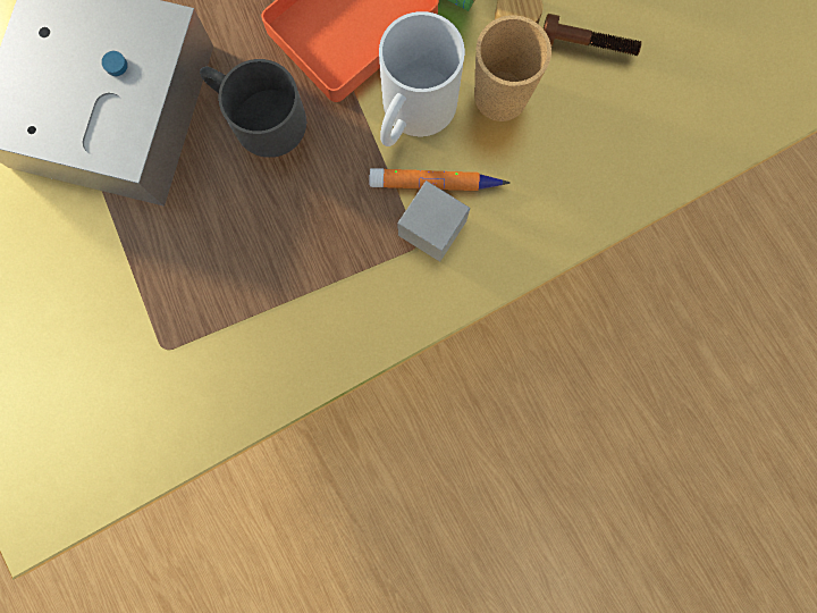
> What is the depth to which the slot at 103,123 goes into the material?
about 0.003m
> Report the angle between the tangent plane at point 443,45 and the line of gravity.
about 0 deg
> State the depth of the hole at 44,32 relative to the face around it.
about 0.011m
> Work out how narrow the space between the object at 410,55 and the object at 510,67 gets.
about 0.012m
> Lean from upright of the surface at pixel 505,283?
about 90 deg
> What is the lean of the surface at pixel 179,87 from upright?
about 0 deg
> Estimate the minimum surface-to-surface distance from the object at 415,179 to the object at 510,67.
about 0.062m
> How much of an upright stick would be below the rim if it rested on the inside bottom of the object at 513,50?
about 0.092m
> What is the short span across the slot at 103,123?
about 0.028m
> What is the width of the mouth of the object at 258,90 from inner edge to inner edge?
about 0.070m
